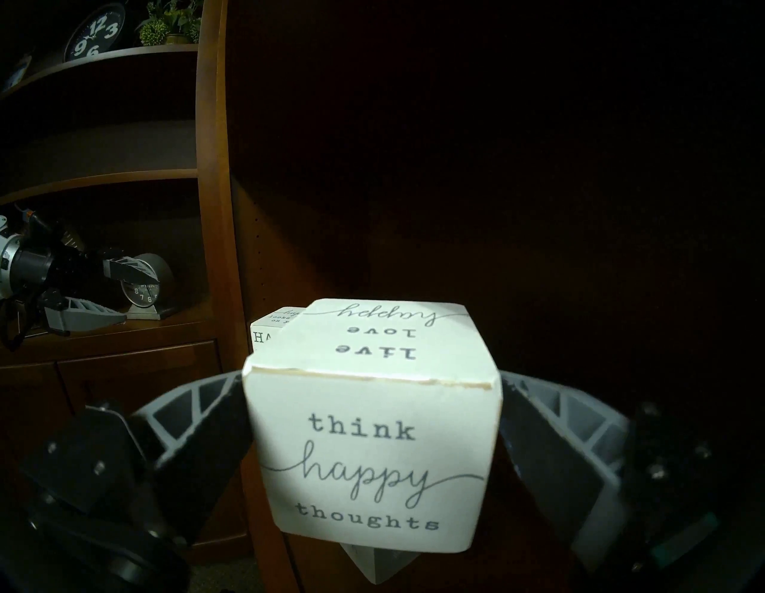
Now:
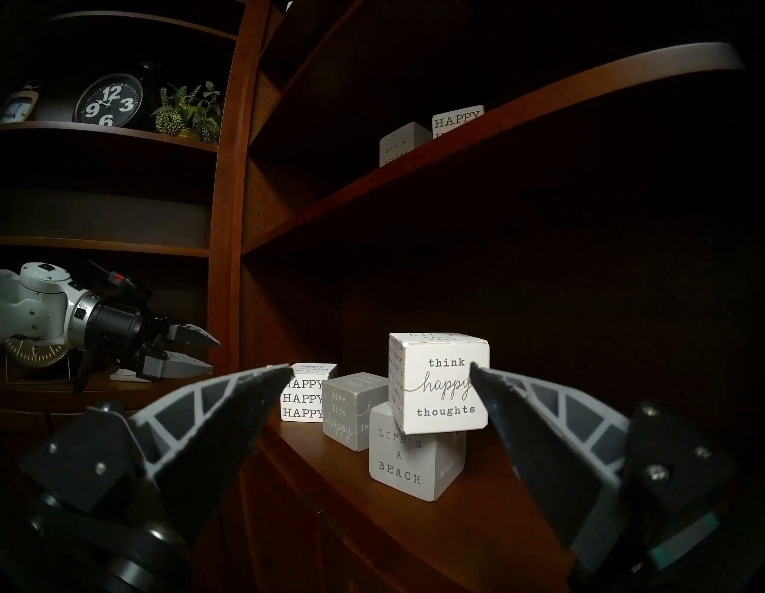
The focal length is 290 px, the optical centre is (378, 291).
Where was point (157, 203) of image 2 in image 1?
[163, 124]
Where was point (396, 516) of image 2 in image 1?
out of view
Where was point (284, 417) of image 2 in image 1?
hidden
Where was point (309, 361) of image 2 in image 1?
[328, 295]
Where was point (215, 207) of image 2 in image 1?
[198, 115]
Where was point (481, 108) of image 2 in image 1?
out of view
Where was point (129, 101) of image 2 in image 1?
[114, 26]
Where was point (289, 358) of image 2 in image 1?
[304, 293]
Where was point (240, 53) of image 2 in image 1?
out of view
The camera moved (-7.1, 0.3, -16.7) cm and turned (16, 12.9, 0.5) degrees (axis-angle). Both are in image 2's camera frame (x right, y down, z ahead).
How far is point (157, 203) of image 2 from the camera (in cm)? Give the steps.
Match in image 1: (163, 124)
Lens distortion: too large to triangulate
Depth ~ 81.0 cm
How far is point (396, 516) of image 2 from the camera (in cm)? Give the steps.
Match in image 1: out of view, so can't triangulate
Depth ~ 22.6 cm
